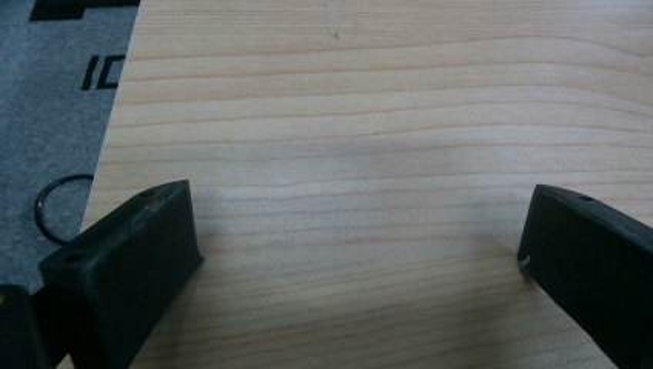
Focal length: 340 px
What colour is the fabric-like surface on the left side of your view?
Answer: It is grey with some black markings.
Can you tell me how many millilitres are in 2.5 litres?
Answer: 2,500 millilitres
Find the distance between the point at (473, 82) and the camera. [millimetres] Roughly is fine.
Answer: 125
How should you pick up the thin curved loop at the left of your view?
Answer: Pinch it gently, without yanking.
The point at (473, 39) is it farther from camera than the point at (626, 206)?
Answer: Yep.
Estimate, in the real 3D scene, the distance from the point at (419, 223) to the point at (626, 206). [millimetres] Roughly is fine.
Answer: 67
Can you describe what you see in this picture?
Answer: My two dark gripper fingers are open above a bare, light wood-grain surface, with a grey fabric-like area on the left.
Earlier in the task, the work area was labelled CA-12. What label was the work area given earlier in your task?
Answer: CA-12
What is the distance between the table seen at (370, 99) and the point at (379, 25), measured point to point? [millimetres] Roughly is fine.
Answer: 38
